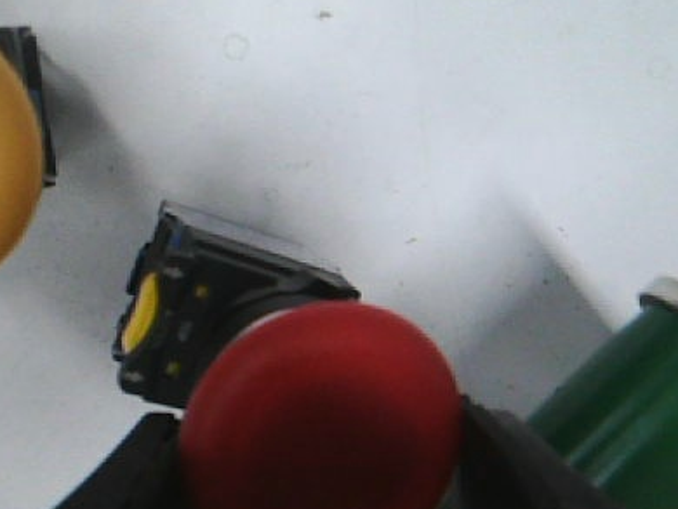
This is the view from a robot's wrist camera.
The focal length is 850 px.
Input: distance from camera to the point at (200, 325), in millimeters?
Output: It's about 149 mm away.
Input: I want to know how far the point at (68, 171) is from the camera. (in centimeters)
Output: The depth is 17.8 cm.
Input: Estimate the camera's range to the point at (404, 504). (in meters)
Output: Roughly 0.117 m from the viewpoint.
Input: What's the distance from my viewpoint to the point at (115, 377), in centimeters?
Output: Estimated at 19.1 cm.
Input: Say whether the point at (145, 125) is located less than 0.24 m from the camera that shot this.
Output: yep
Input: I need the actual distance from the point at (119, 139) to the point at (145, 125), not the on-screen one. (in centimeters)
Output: Approximately 0.6 cm.
